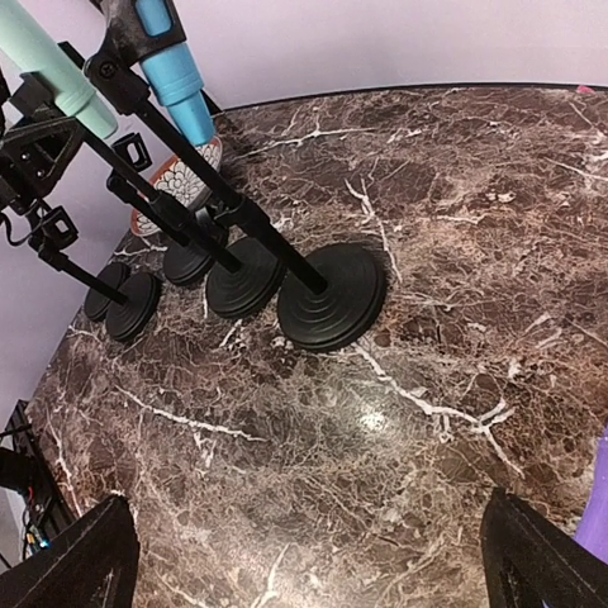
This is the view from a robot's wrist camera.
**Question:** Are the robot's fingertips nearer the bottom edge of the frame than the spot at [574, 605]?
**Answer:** no

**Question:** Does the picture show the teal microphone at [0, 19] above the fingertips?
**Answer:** yes

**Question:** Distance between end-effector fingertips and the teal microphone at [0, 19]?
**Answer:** 34.0 cm

